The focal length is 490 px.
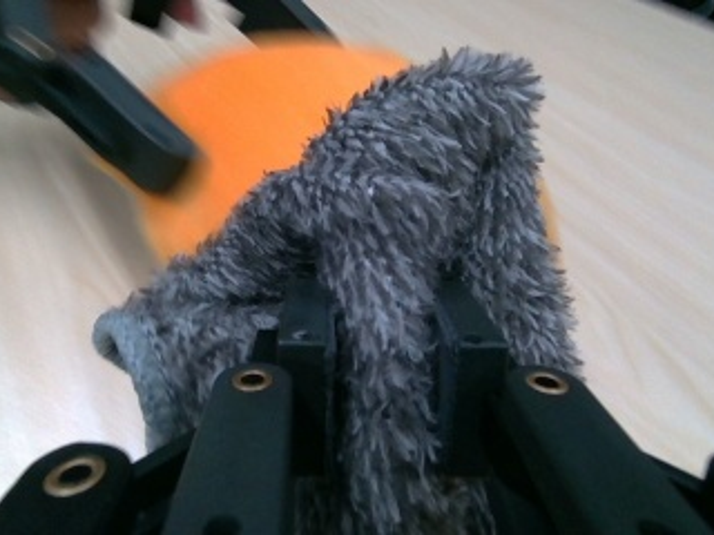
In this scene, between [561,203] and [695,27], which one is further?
[695,27]

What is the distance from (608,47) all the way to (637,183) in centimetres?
17.3

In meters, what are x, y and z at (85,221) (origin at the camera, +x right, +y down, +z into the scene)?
(-0.130, -0.022, 0.223)

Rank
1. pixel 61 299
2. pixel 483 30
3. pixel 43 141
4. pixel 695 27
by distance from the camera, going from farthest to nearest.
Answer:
pixel 695 27, pixel 483 30, pixel 43 141, pixel 61 299

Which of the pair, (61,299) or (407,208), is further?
(61,299)

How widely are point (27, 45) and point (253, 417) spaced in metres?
0.12

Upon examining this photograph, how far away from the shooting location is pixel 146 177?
0.13m

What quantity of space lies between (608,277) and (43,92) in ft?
0.77

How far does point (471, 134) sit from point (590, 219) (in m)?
0.20

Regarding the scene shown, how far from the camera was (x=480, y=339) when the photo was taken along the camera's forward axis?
73 millimetres

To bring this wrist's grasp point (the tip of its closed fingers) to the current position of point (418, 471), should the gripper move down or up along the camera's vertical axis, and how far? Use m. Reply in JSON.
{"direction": "down", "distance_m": 0.026}

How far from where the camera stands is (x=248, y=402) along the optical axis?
0.208ft

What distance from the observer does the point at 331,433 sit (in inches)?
3.05

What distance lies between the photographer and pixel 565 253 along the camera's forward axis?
0.24m

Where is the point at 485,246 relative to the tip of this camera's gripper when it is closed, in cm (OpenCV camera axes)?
(2.3, -1.0, -1.9)

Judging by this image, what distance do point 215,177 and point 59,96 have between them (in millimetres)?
45

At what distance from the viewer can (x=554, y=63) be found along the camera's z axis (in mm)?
368

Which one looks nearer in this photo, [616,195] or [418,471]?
[418,471]

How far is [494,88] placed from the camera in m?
0.09

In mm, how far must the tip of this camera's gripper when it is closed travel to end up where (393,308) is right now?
32

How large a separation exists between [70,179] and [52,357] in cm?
10.6

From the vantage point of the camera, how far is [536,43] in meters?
0.39

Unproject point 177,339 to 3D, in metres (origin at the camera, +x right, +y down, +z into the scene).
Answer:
(-0.034, 0.014, 0.089)

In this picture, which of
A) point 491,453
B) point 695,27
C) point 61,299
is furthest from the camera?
point 695,27

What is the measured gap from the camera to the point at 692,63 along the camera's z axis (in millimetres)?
390

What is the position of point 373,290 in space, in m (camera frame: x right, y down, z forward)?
(0.003, 0.004, 0.082)

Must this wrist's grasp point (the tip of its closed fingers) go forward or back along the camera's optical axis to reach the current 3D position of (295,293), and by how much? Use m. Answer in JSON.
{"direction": "back", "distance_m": 0.027}
